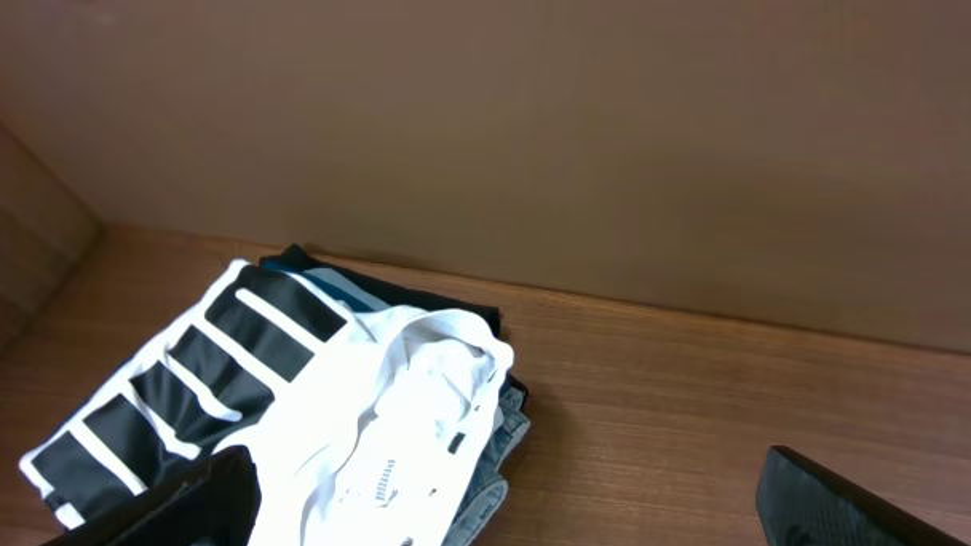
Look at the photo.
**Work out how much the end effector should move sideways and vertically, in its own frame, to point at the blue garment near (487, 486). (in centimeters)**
left: 1.5 centimeters, then down: 18.5 centimeters

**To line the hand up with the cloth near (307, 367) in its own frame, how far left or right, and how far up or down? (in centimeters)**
left: 11.9 centimeters, then down: 10.3 centimeters

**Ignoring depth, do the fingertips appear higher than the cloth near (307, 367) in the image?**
no

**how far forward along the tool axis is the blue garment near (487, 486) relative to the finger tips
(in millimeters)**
169 millimeters

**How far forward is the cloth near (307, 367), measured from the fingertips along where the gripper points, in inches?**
7.1 inches

